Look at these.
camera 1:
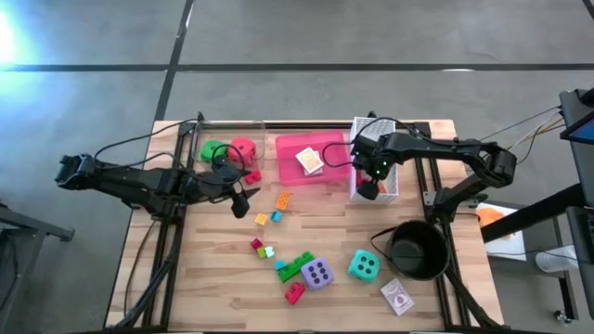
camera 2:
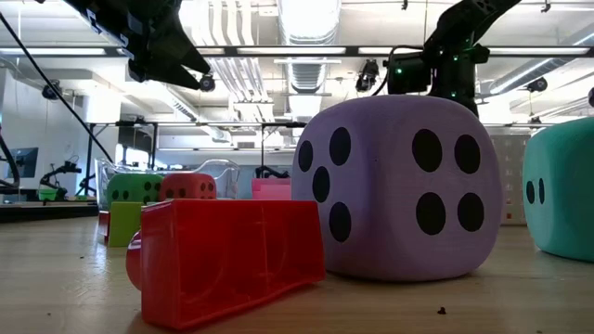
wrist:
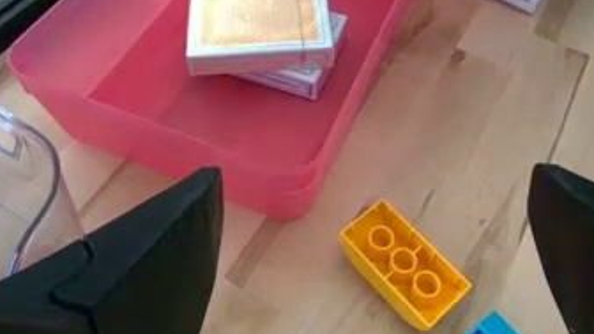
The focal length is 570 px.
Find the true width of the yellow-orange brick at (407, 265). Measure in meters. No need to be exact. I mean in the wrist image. 0.04 metres
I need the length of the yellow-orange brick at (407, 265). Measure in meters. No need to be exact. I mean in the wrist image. 0.07 metres
